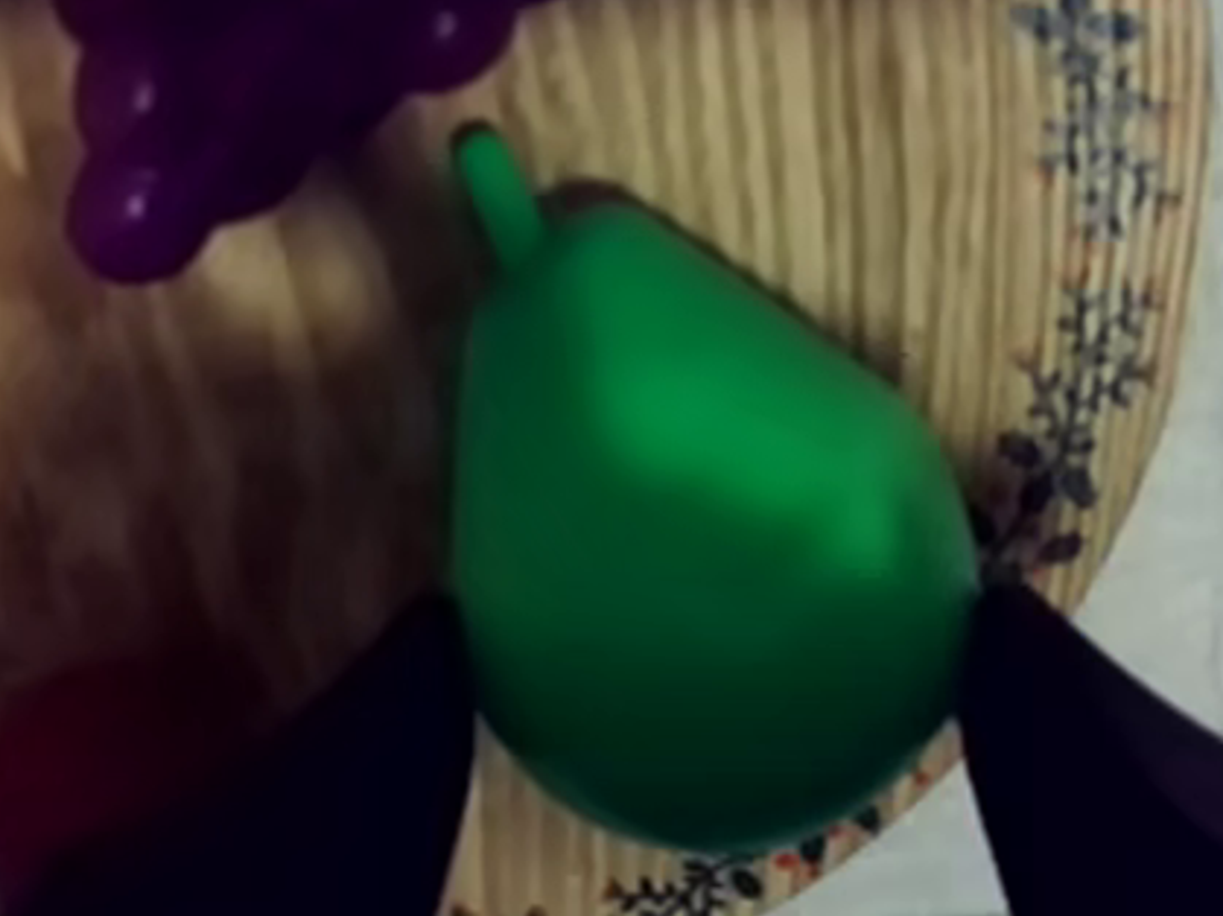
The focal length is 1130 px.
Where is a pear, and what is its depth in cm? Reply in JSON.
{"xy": [690, 494], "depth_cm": 12.1}
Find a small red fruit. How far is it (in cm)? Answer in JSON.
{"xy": [91, 754], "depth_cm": 14.0}
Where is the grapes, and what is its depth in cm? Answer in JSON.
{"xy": [310, 1], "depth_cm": 10.9}
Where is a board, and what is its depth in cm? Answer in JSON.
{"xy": [1101, 173], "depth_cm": 16.6}
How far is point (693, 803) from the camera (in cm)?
12.0
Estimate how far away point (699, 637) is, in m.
0.117
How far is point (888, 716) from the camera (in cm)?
12.1
